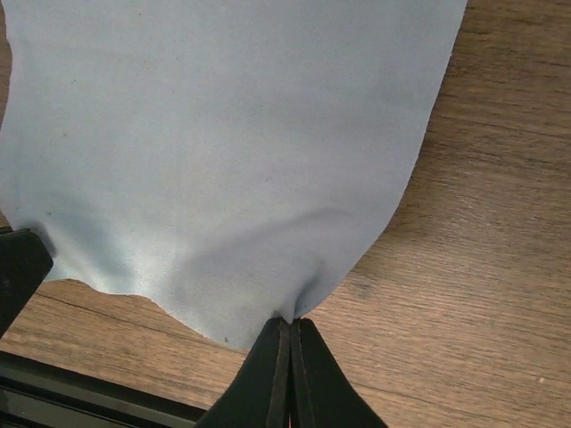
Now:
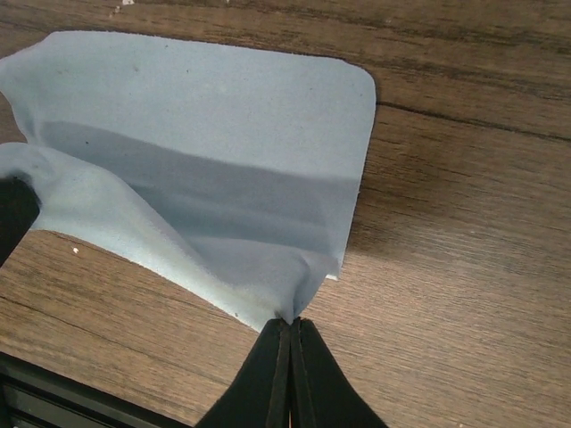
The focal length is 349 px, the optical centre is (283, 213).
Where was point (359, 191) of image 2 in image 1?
[434, 100]
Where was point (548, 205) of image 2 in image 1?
out of view
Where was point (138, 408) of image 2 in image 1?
[155, 399]
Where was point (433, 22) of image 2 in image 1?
out of view
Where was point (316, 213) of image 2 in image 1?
[379, 133]
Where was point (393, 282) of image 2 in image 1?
[471, 212]
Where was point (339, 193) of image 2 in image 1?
[409, 104]
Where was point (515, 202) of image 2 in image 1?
out of view
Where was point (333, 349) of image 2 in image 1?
[393, 302]
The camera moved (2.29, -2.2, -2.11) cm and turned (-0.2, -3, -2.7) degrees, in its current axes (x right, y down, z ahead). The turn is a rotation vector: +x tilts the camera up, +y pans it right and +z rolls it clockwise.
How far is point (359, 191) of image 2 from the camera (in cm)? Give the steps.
In image 1: (434, 100)
Lens distortion: small
Corrected for the turn = (434, 100) rotated by (0.2, 3, 2.7) degrees = (462, 104)
Disparity in x = 462 − 359 = 103 px
Pixels from centre = 462 − 283 = 179 px
Depth = (focal length × move right − pixels from centre × move ahead) ÷ disparity = (349 × 2.29 − 179 × (-2.11)) ÷ 103 = (799.21 − (-377.69)) ÷ 103 = 1176.9 ÷ 103 = 11.4 cm
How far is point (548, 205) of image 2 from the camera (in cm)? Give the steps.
In image 1: out of view, so can't triangulate
Depth by eye ≈ 10.0 cm
